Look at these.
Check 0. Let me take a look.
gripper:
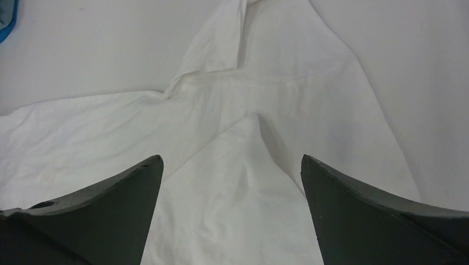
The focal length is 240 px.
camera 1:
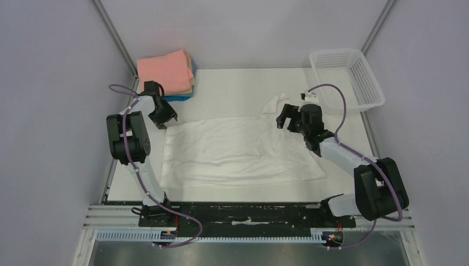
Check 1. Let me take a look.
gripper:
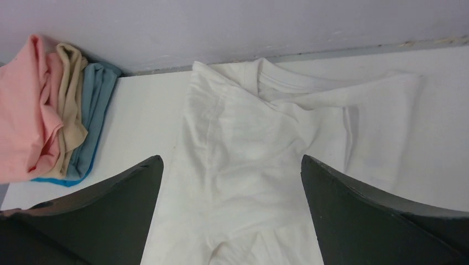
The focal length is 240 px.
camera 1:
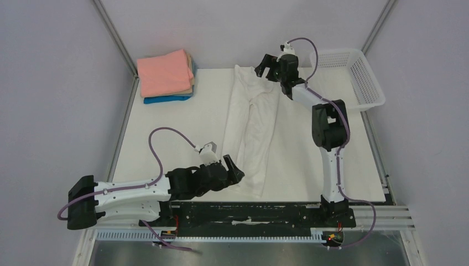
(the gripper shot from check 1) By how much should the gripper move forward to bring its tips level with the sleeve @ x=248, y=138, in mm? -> 93 millimeters
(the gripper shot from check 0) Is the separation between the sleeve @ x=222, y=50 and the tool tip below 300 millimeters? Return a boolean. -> true
